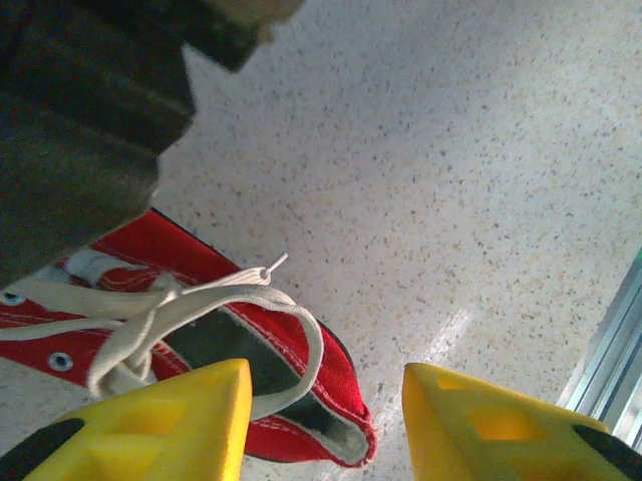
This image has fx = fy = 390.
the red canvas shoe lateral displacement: Left: 55 mm.
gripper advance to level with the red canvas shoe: 28 mm.
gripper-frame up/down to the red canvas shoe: Up: 1 mm.
